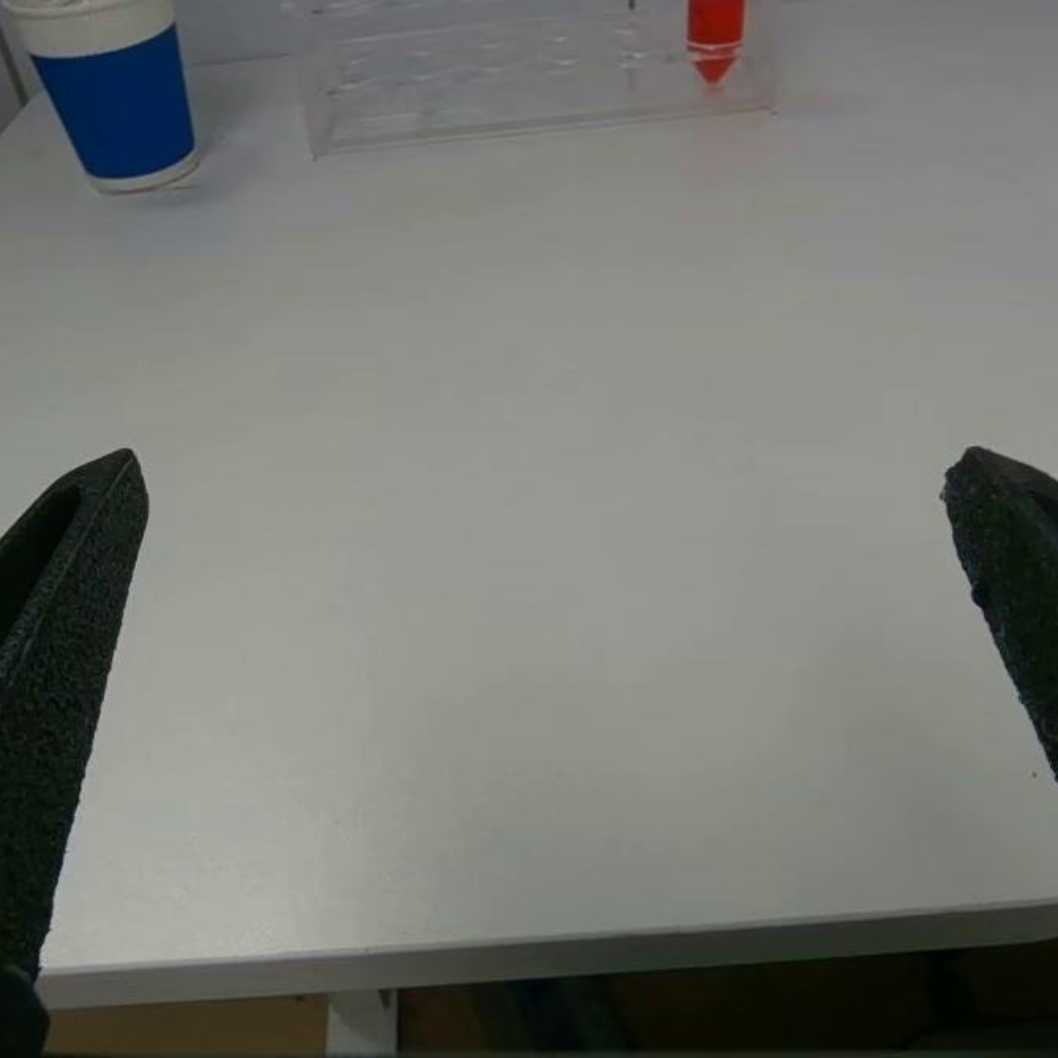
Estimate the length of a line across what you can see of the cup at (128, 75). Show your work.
True size ≈ 6.5 cm
Endpoints: (47, 91), (182, 66)
Size in pixels = sqrt((182 - 47)^2 + (91 - 66)^2) = 137 px
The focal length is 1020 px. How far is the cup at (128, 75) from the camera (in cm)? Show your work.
Depth = focal length * true size / size in pixels = 1020 * 6.5 / 137 = 48.4 cm
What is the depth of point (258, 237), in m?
0.47
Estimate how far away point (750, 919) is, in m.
0.22
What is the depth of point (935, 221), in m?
0.42
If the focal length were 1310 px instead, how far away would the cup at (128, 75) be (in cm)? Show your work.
Depth = focal length * true size / size in pixels = 1310 * 6.5 / 137 = 62.2 cm
